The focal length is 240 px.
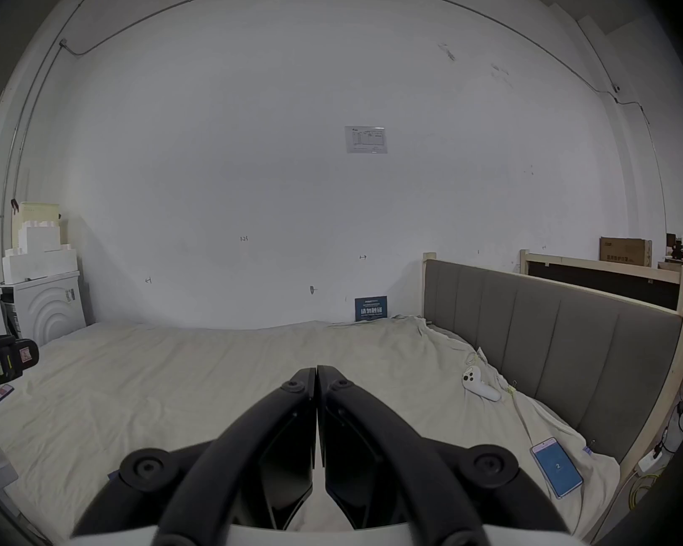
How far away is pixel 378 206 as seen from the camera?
1.223 meters

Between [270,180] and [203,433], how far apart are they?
1118mm

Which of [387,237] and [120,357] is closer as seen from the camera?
[120,357]

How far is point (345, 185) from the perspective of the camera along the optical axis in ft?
3.889

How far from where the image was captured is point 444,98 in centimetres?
118.3

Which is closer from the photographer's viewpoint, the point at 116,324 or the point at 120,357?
the point at 120,357

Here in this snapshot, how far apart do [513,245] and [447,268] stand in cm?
84.4

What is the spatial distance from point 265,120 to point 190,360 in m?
1.228

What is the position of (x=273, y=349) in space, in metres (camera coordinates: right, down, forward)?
(-0.271, 0.311, 0.906)

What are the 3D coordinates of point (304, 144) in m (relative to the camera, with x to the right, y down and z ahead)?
(-0.186, -0.679, 1.125)

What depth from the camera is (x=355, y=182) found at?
1190 millimetres

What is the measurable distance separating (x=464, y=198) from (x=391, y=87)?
80.2 centimetres

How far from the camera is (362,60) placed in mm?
1086

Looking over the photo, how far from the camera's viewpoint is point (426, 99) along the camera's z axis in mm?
1171

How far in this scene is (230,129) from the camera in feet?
3.446

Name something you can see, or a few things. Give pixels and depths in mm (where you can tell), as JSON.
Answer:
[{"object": "white controller", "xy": [480, 383], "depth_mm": 532}, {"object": "phone", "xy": [556, 465]}, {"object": "grey headboard", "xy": [550, 336]}]

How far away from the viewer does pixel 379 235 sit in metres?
1.243
